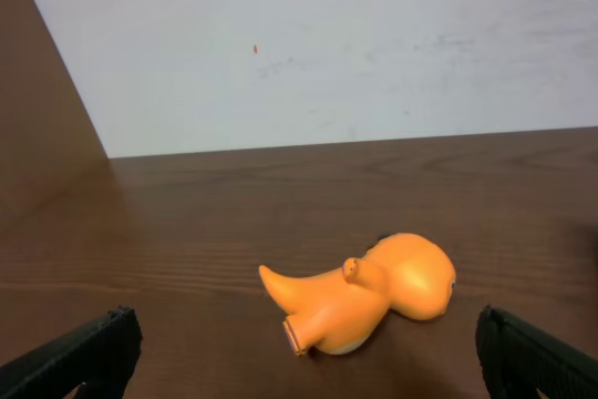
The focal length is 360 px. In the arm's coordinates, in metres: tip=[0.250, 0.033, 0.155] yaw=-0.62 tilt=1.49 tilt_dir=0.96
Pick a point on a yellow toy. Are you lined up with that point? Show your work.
Yellow toy: pixel (337, 303)
Spot straight below the gripper: below the picture
Error right in the picture ≈ 0.009 m
Error up in the picture ≈ 0.107 m
Picture right, in the arm's axes = (cos(yaw), sin(yaw)) = (cos(-0.62), sin(-0.62)) = (0.814, -0.581)
Picture up, in the arm's axes = (-sin(yaw), cos(yaw)) = (0.581, 0.814)
Move = error right * picture right + error up * picture up = 0.009 * (0.814, -0.581) + 0.107 * (0.581, 0.814) = (0.069, 0.082) m
Goal = tip + move = (0.250, 0.033) + (0.069, 0.082) = (0.319, 0.115) m
Distance to move = sqrt(0.069^2 + 0.082^2) = 0.107 m
Lined up (within 0.02 m)? 0.107 >= 0.02, so no
